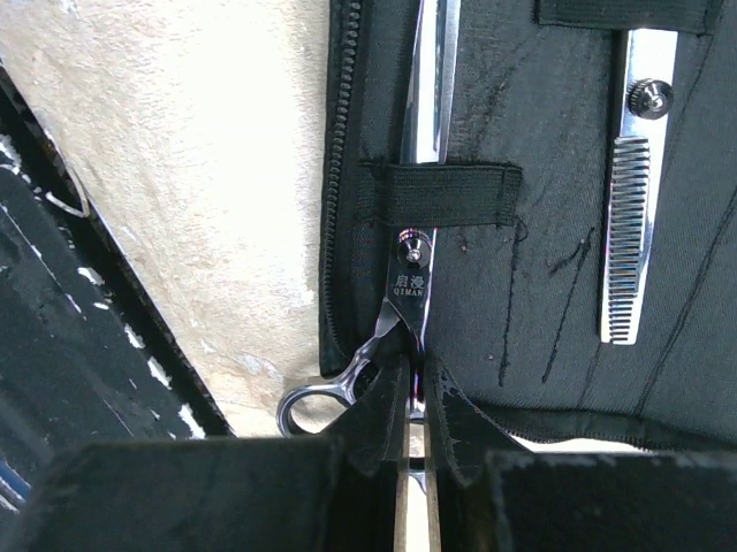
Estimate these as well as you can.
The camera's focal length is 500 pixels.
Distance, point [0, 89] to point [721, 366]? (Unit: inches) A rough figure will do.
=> 8
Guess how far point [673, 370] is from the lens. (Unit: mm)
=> 144
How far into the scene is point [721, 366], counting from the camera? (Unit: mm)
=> 141
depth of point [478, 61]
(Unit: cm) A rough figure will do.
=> 11
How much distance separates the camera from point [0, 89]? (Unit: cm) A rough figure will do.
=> 12
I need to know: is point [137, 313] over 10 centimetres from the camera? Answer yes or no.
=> Yes.
